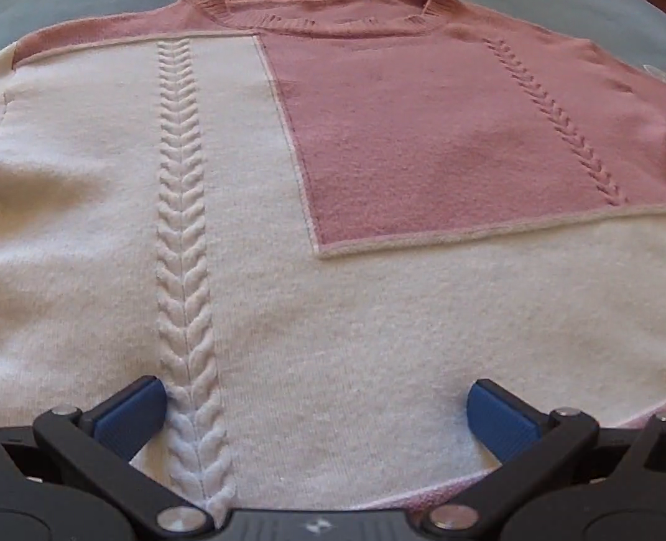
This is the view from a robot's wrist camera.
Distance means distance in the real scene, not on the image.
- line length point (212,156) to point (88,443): 0.160 metres.
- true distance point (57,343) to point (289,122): 0.154 metres.
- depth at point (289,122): 0.230 metres.
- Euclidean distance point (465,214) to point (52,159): 0.198 metres.
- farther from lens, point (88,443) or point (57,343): Point (57,343).
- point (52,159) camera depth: 0.190 metres.
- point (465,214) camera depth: 0.203 metres.
